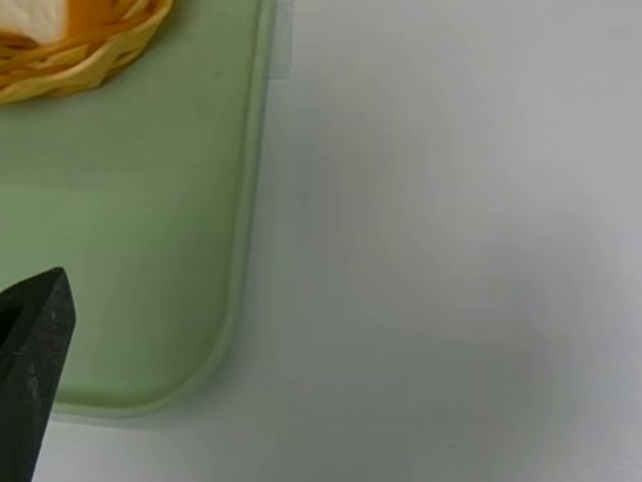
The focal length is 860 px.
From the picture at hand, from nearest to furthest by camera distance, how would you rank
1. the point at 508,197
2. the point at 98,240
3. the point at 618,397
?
the point at 618,397
the point at 508,197
the point at 98,240

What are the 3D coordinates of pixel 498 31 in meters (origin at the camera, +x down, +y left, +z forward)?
(-0.061, -0.053, 0.261)

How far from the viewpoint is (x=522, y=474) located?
22.8cm

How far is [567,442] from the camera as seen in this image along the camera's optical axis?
228mm

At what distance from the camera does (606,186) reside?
0.24 meters

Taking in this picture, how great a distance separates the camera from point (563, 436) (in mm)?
229

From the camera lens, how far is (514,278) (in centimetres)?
24.2

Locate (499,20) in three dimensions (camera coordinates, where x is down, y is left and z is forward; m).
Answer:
(-0.064, -0.053, 0.262)

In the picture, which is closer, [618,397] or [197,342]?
[618,397]

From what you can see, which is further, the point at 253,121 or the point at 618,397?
the point at 253,121

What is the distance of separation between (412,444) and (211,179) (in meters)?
0.10

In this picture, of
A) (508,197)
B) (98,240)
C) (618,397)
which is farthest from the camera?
(98,240)

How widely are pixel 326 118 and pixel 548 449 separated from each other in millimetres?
117

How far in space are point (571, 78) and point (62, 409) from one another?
0.18 metres

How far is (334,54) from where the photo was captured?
271 mm

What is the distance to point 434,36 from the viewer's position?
26.5 cm

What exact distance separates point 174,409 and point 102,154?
0.09 metres

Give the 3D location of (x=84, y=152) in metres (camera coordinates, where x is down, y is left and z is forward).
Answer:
(-0.027, 0.076, 0.279)

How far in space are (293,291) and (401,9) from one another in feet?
0.30

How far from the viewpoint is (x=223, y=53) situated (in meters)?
0.28

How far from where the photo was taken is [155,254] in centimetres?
26.6

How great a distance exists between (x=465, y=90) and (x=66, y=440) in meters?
0.16
